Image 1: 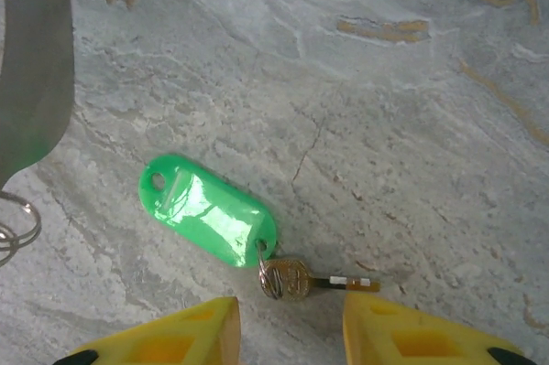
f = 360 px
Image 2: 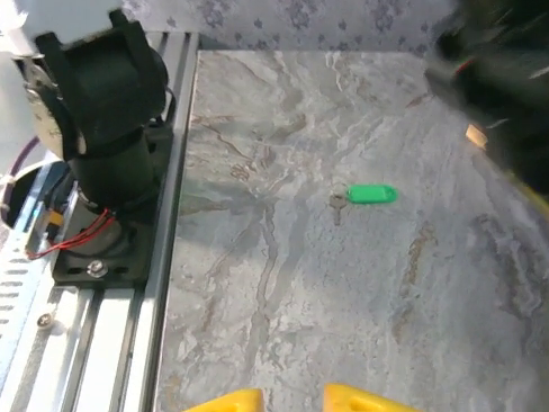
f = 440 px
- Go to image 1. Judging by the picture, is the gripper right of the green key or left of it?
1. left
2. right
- 2. right
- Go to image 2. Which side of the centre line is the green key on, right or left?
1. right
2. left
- 1. right
